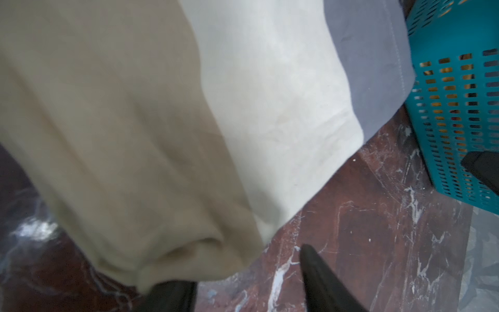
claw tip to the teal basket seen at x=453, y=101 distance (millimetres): 258
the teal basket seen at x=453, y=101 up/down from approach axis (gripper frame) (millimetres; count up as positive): 52
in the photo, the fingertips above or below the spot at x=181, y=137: below
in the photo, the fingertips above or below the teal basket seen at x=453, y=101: below
